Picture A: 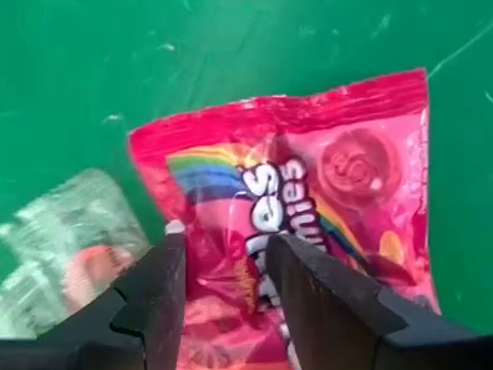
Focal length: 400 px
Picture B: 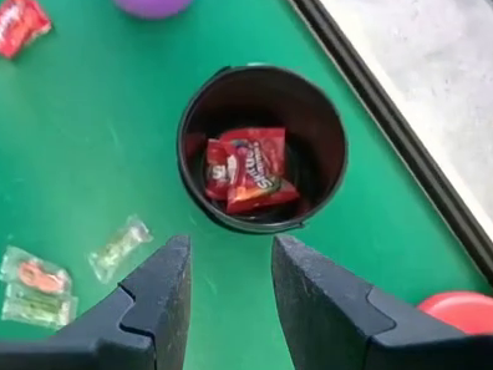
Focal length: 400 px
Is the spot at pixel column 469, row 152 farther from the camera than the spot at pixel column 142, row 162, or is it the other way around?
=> the spot at pixel column 469, row 152
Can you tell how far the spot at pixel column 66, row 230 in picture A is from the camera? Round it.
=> 12 centimetres
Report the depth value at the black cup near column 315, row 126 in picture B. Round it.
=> 40 centimetres
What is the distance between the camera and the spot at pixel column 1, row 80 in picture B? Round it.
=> 45 centimetres
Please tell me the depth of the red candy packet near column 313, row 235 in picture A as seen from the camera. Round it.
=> 10 centimetres
